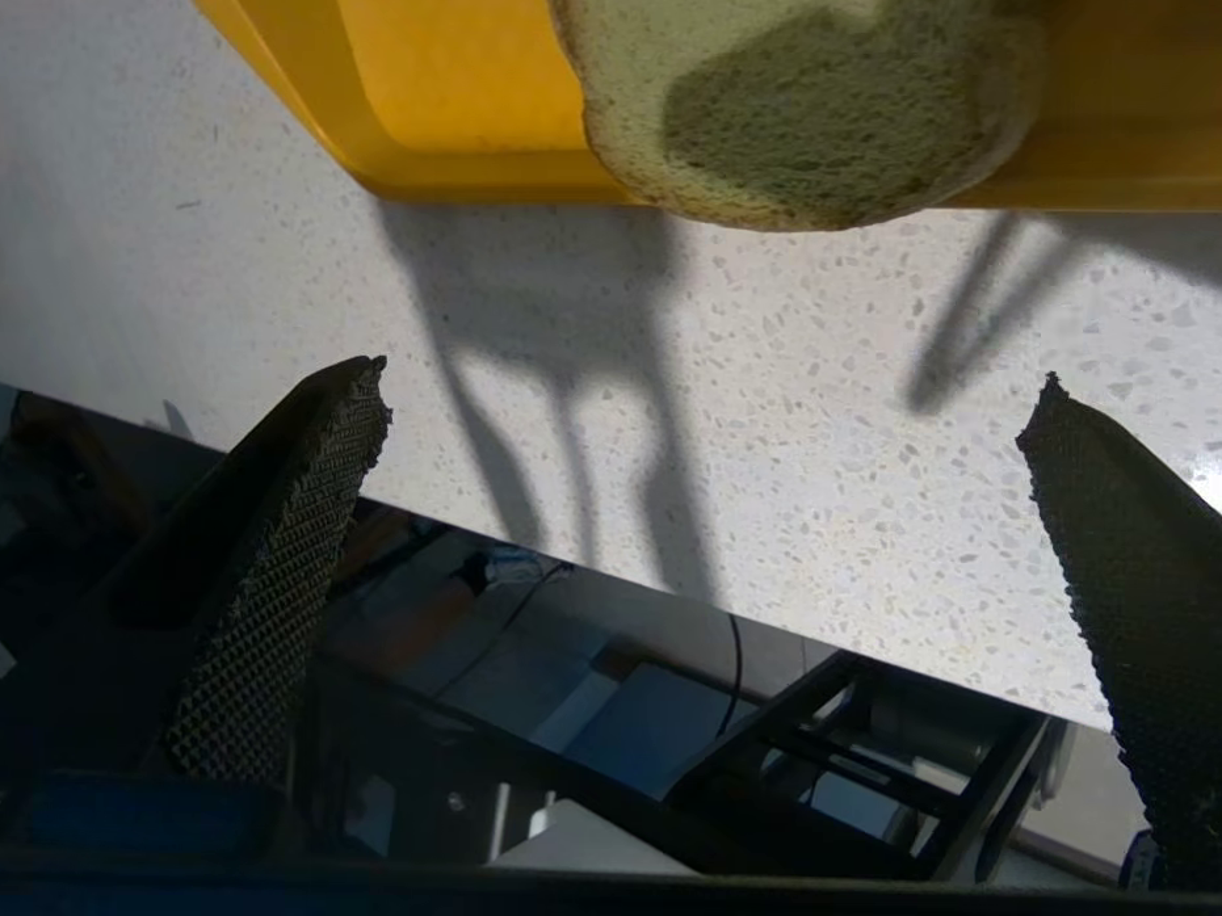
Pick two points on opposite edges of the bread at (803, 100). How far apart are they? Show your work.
Physical size ≈ 8.4 cm
Edge pixels: (586, 100), (1038, 100)
Size in pixels = 1038 - 586 = 452 px
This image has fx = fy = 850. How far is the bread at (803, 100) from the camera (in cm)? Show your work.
Distance from the camera = focal length * physical size / size in pixels = 850 * 8.4 / 452 = 15.8 cm
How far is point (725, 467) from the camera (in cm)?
26.2
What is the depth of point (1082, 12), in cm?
15.2
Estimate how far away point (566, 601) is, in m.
1.809
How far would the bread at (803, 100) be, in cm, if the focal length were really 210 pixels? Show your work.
Distance from the camera = focal length * physical size / size in pixels = 210 * 8.4 / 452 = 3.9 cm
